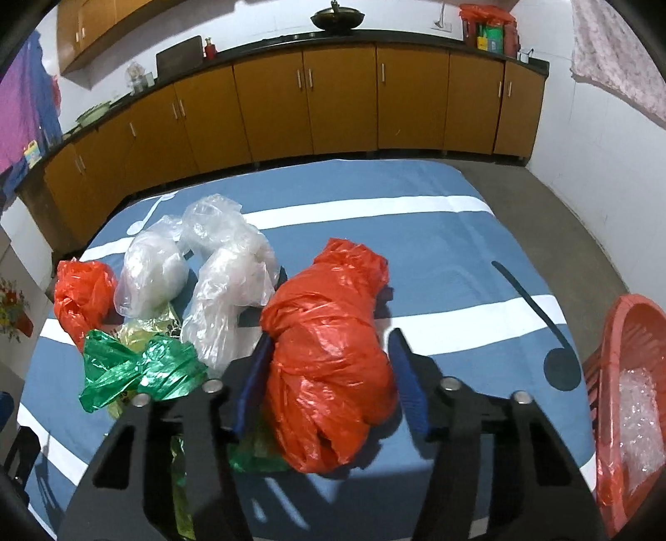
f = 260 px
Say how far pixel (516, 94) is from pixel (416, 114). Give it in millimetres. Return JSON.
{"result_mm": 716}
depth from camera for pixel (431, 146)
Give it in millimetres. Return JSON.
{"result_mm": 1343}
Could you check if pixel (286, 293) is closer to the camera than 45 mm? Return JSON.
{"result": false}
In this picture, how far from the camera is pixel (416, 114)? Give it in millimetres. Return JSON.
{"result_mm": 1195}
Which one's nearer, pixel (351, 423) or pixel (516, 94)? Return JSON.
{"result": "pixel (351, 423)"}
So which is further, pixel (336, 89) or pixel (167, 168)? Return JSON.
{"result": "pixel (167, 168)"}
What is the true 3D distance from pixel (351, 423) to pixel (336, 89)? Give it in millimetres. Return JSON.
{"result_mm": 1431}
